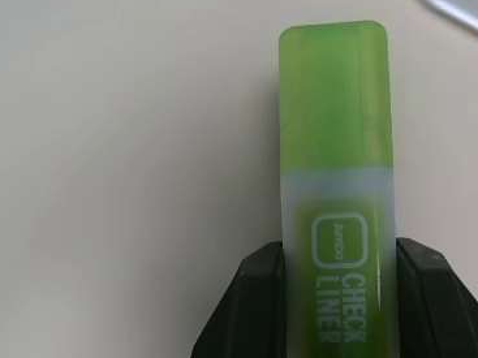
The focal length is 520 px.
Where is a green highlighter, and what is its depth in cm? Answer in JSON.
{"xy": [336, 147], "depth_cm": 10.7}
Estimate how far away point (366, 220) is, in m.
0.105
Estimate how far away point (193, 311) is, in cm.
15.3
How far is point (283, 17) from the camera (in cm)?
16.0
